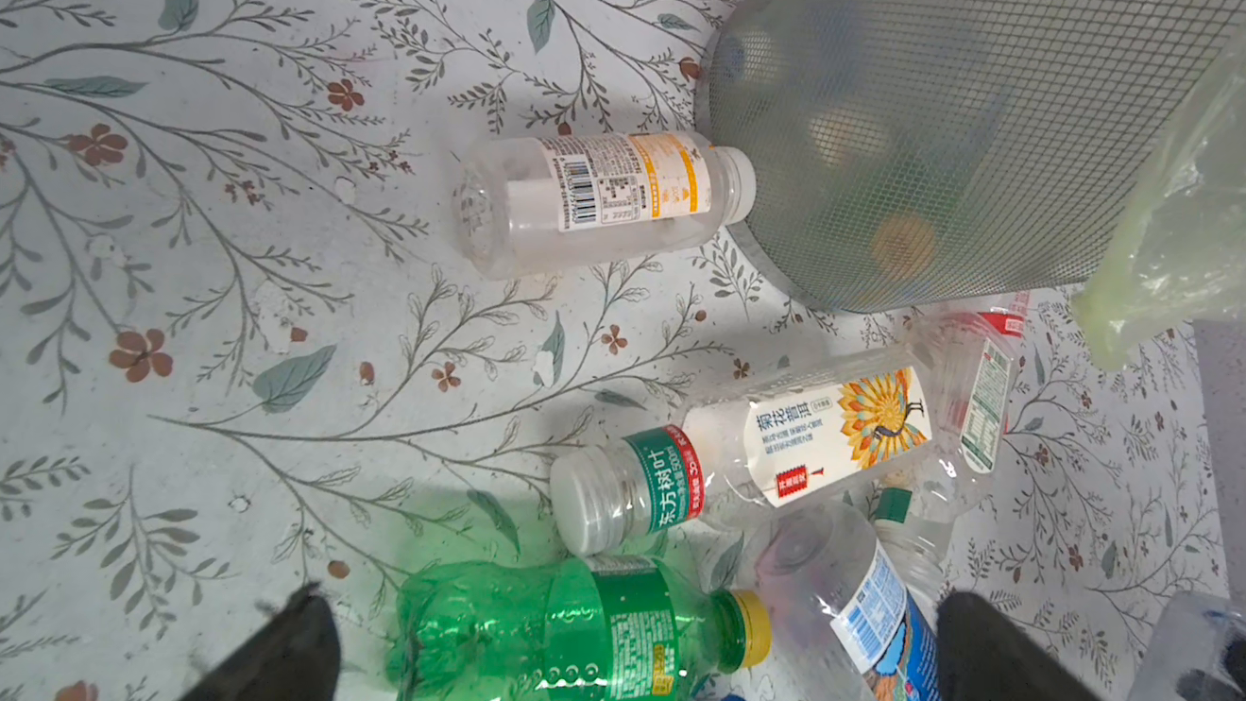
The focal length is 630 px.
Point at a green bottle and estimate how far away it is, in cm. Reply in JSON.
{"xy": [569, 653], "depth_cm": 22.8}
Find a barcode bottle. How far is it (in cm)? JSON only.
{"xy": [556, 199], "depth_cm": 26.6}
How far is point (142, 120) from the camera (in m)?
0.246
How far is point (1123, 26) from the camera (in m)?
0.200
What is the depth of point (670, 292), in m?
0.353
